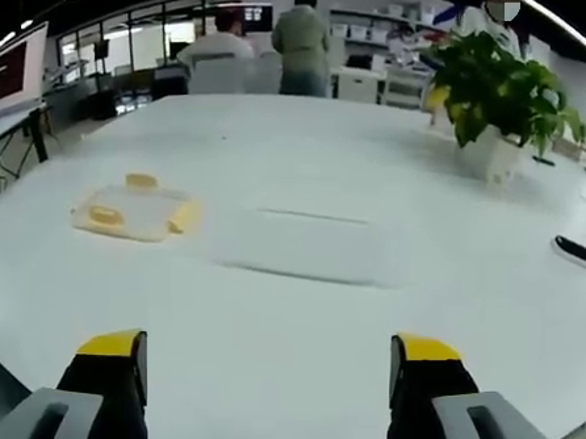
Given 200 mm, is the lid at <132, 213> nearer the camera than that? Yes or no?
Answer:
no
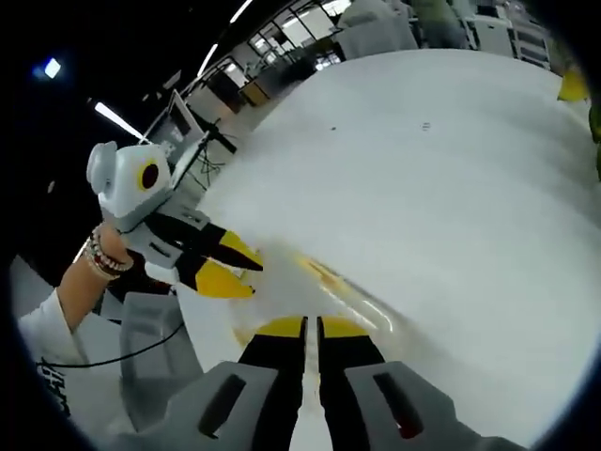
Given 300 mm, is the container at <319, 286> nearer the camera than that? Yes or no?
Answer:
yes
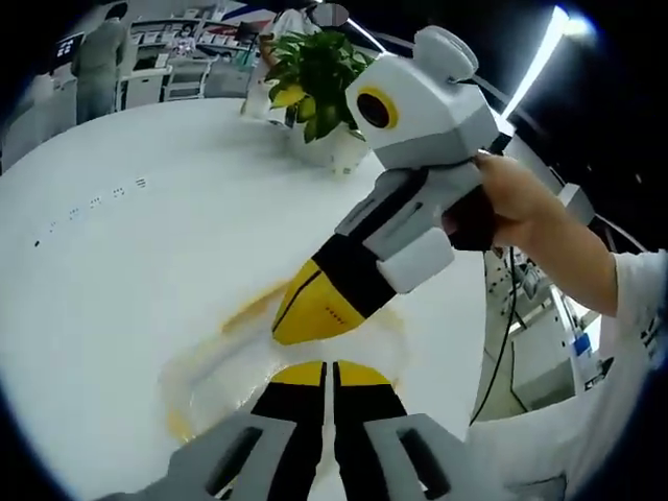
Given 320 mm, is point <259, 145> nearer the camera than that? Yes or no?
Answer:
no
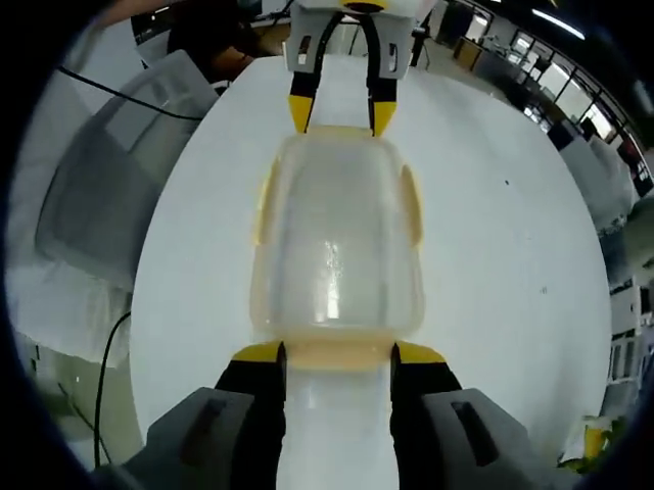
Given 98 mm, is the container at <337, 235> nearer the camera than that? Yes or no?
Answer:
no
